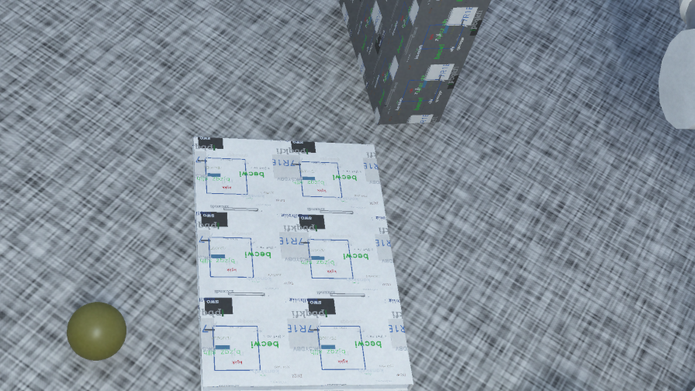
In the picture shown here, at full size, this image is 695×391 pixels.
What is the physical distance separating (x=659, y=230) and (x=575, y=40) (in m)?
0.243

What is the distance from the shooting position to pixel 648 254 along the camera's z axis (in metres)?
0.955

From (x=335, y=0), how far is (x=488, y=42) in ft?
0.533

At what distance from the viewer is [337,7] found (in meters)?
1.063

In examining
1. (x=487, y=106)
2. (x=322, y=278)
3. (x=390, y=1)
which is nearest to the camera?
(x=322, y=278)

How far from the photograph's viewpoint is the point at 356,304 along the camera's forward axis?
0.843 meters

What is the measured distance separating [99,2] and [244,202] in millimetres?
268

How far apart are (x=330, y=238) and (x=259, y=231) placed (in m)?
0.060

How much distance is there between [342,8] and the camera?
3.470 ft

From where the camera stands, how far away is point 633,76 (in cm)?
109.5

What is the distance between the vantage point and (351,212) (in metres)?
0.897

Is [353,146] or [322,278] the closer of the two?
[322,278]

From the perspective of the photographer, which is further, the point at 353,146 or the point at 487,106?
the point at 487,106

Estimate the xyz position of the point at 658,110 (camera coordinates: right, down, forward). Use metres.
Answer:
(0.318, -0.087, 1.072)

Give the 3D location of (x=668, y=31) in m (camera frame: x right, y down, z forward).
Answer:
(0.352, -0.180, 1.151)

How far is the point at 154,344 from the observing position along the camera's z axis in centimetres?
79.9

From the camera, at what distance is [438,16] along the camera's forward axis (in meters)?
0.876
